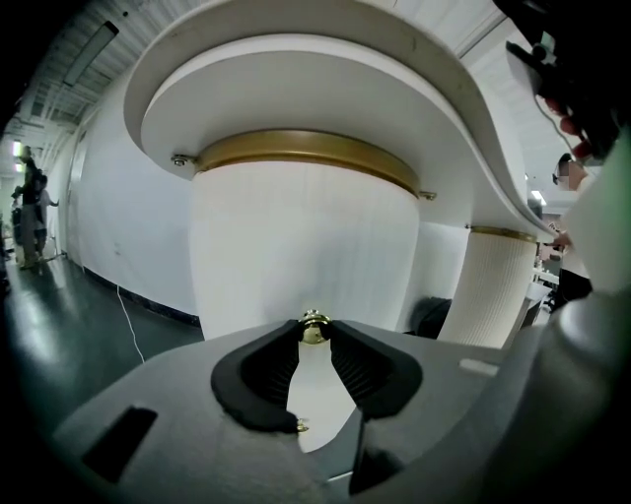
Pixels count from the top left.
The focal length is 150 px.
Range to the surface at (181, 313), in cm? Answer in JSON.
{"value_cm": 68.9}
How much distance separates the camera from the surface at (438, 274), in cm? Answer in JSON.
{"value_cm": 69.1}
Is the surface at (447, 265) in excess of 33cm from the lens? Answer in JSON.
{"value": true}
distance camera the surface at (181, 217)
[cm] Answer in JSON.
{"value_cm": 59.7}
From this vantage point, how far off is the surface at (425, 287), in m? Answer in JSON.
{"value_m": 0.699}
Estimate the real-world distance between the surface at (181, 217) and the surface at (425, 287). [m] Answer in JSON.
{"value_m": 1.338}
